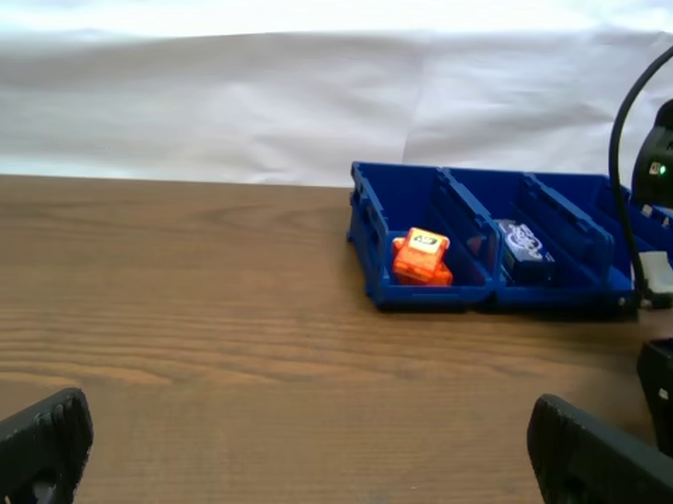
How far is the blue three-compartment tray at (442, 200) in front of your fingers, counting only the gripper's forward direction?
Roughly 38.3 centimetres.
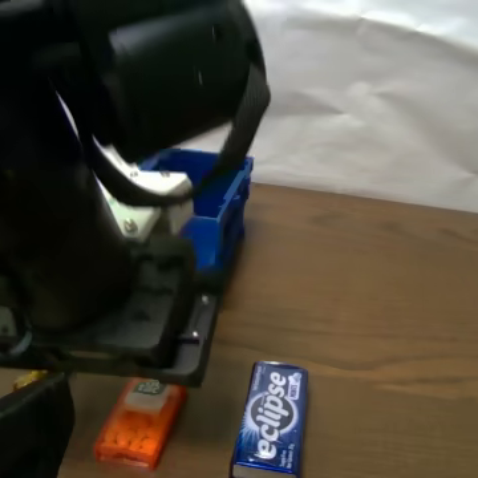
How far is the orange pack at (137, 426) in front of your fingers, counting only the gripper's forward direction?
Roughly 10.0 centimetres.
